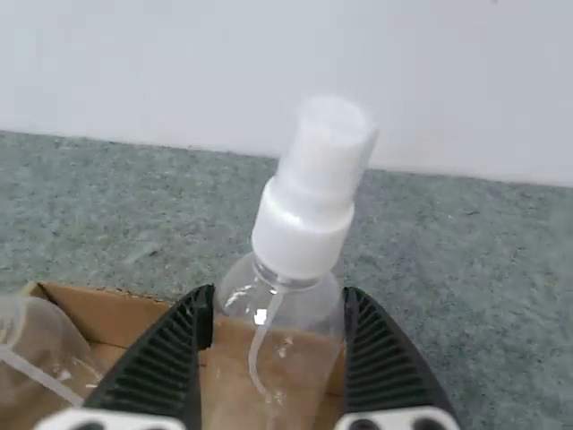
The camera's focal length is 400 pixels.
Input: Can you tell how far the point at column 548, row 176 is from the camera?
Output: The depth is 288mm.
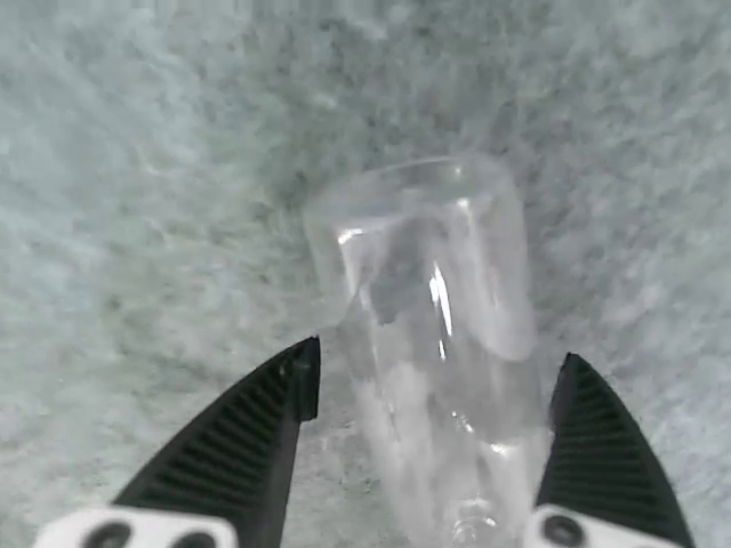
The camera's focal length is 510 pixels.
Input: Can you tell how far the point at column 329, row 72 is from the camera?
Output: The depth is 116mm.
